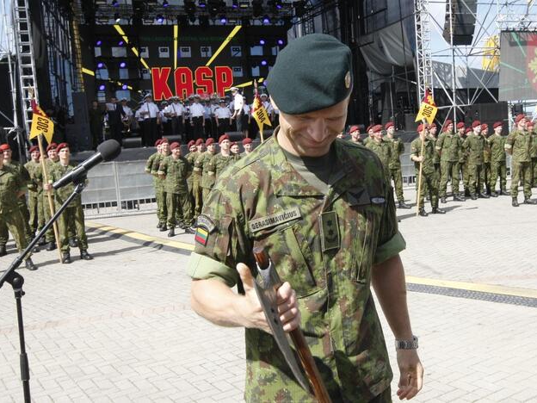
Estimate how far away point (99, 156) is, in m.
3.234
